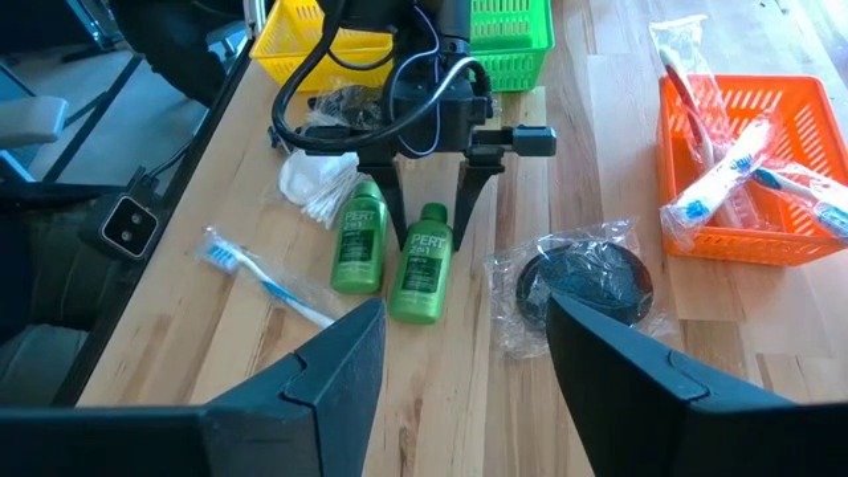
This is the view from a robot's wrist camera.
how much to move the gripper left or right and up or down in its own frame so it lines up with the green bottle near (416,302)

It's 2.2 centimeters left and 9.8 centimeters down in the gripper's frame.

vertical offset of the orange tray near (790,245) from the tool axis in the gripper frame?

The up/down move of the end effector in its own frame that lines it up with the orange tray near (790,245) is 4.5 centimeters down.

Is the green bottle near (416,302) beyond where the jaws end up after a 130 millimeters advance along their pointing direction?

yes

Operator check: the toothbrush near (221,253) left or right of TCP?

For the toothbrush near (221,253), it's left.

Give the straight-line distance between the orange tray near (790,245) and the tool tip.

Looks like 27.5 centimeters.

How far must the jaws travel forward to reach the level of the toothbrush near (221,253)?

24.1 centimeters ahead.

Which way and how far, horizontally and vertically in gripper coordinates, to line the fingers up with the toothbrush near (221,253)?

The alignment correction needed for the toothbrush near (221,253) in the gripper's own frame is 19.2 centimeters left and 8.6 centimeters down.

